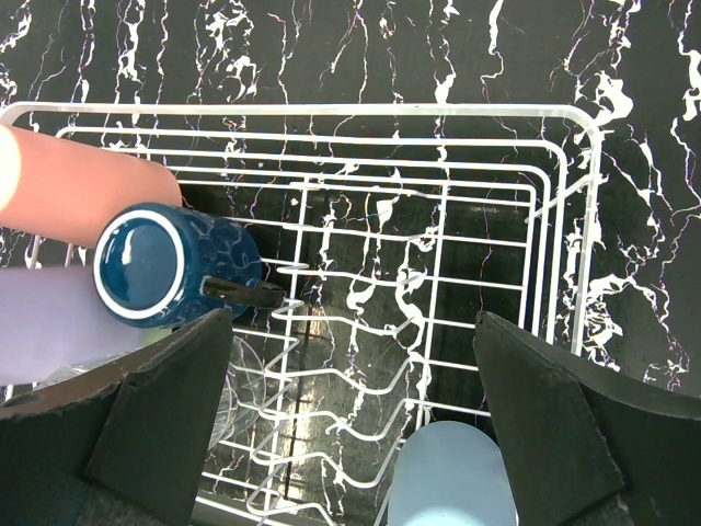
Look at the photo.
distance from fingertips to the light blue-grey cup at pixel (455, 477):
12.6 cm
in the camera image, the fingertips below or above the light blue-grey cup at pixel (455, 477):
above
